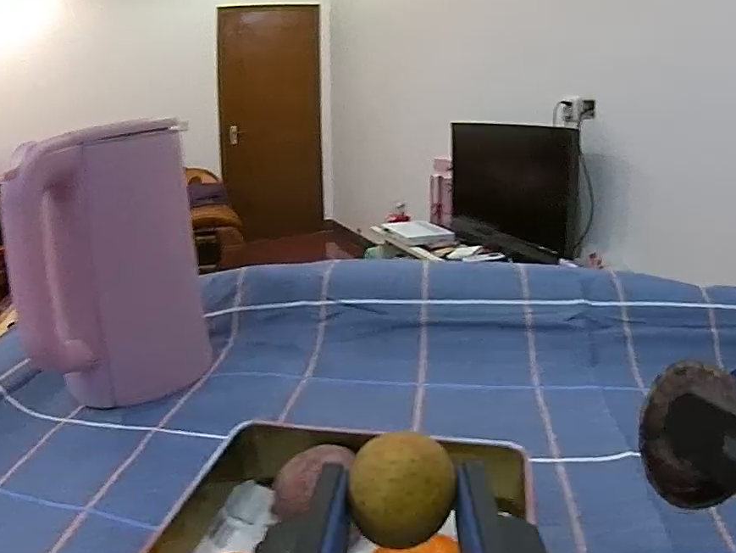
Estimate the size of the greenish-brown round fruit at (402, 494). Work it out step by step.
Actual size ≈ 2.6 cm
Opposite edges: (402, 432), (402, 548)
Size in the image = 548 − 432 = 116 px
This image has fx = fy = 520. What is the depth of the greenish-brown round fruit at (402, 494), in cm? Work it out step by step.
Distance from the camera = focal length × actual size / size in the image = 520 × 2.6 / 116 = 11.7 cm
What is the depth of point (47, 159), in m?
0.255
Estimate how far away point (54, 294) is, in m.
0.319
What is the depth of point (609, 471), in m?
0.289
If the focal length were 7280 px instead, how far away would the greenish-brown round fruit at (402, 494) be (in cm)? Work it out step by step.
Distance from the camera = focal length × actual size / size in the image = 7280 × 2.6 / 116 = 163.2 cm
